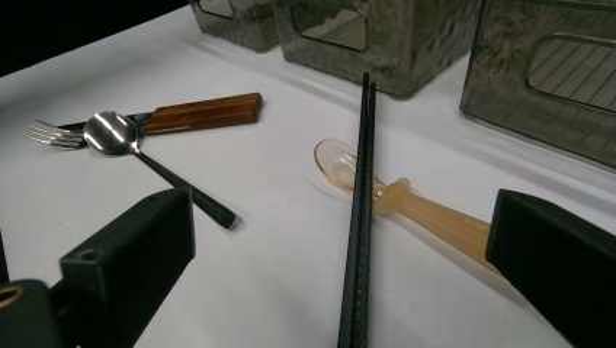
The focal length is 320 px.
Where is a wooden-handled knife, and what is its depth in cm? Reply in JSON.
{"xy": [204, 112], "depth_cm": 26.1}
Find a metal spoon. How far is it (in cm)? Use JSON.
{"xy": [112, 134], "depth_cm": 25.4}
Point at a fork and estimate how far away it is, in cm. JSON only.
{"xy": [51, 134], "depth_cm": 27.8}
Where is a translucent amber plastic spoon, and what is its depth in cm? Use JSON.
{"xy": [407, 202], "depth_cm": 16.3}
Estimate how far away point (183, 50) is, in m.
0.40
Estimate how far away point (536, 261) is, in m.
0.07
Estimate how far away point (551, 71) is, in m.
0.20
